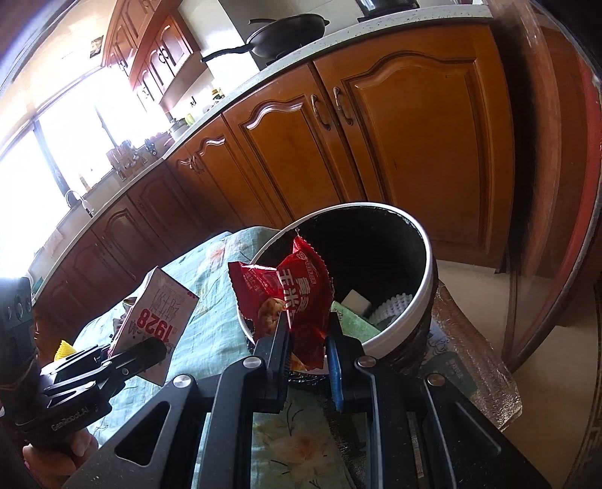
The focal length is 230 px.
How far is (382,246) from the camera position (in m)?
0.283

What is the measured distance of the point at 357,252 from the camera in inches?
12.09

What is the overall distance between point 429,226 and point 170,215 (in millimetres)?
1591

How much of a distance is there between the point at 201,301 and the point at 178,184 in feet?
4.902

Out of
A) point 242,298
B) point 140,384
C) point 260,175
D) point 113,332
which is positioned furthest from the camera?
point 260,175

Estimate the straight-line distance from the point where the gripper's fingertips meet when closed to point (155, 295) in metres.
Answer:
0.117

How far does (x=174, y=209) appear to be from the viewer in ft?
4.791

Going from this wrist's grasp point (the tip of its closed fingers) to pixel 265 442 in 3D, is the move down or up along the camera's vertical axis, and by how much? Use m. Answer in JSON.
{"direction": "down", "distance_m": 0.110}

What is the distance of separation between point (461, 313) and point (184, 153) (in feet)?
4.733

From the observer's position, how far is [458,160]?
434 millimetres

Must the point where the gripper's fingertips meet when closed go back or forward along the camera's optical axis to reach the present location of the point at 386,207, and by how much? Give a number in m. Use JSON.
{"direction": "forward", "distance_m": 0.116}

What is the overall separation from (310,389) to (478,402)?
29.6cm

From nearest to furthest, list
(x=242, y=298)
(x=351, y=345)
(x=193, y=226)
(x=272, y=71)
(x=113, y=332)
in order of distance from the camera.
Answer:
(x=351, y=345), (x=242, y=298), (x=113, y=332), (x=272, y=71), (x=193, y=226)

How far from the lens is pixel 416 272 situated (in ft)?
0.797

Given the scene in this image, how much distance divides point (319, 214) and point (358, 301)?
0.399 feet

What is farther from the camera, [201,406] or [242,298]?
[242,298]

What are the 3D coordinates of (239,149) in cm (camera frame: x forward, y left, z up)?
(84.9, 27.1, 44.6)

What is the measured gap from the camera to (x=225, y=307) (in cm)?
27.1

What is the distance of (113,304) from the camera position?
3.861 feet

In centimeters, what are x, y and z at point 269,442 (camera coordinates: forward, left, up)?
(14.0, 2.9, -14.7)

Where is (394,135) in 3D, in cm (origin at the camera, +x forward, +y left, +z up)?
(49.4, -22.4, 31.0)

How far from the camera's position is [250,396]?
0.215 feet

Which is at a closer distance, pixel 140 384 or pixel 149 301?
pixel 149 301

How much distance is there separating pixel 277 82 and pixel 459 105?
0.490m

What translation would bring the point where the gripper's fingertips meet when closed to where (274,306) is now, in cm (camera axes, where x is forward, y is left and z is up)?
(0.4, 1.9, 0.8)

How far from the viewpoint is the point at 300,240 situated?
0.424 feet

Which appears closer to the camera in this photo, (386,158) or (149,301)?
(149,301)
